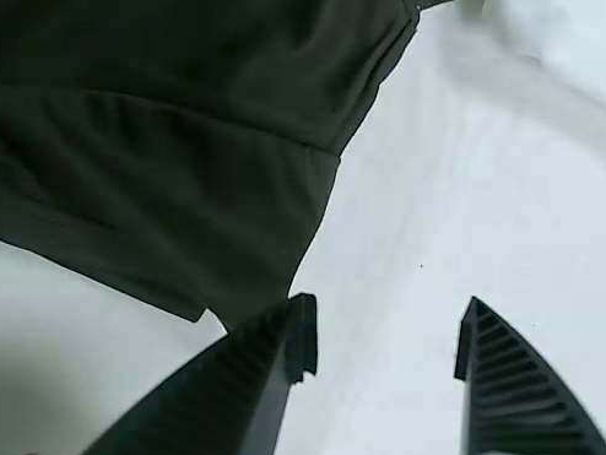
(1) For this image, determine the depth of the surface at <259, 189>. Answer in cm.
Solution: Depth: 18.6 cm.
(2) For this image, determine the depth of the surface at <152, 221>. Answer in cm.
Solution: Depth: 18.9 cm.
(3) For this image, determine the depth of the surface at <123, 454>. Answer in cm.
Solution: Depth: 8.4 cm.
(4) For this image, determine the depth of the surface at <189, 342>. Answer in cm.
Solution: Depth: 20.9 cm.
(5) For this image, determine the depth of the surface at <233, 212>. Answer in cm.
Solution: Depth: 18.9 cm.
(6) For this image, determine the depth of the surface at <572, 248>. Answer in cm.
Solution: Depth: 21.8 cm.
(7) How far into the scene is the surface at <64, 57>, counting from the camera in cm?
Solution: About 18.4 cm.
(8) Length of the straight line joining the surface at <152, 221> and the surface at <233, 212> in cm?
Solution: Around 2.7 cm, point to point.
